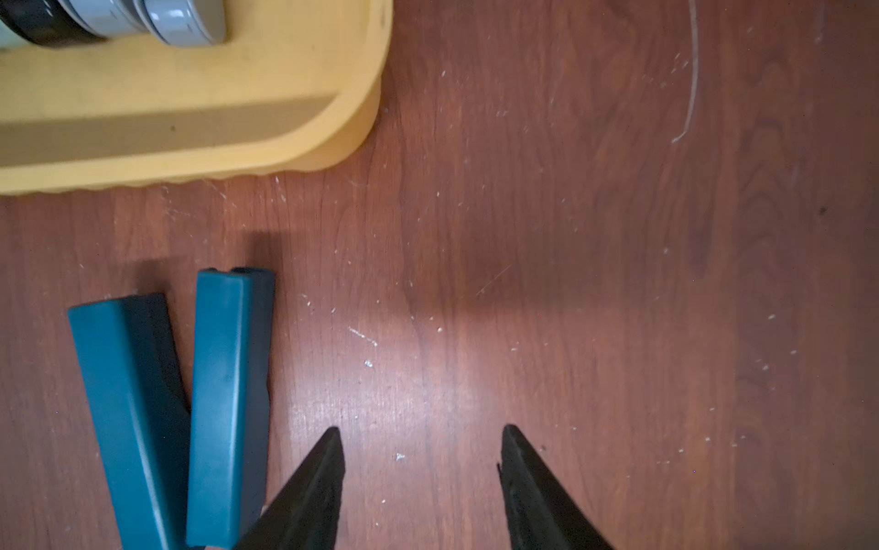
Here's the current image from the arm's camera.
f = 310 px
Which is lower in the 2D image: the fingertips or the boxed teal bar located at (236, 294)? The fingertips are lower in the 2D image.
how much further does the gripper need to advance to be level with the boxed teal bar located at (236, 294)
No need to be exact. In the gripper's forward direction, the gap from the tips to the boxed teal bar located at (236, 294) measures 6cm.
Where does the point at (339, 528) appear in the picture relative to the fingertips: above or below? In the picture, the point at (339, 528) is below the fingertips.
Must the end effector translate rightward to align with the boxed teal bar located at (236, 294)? no
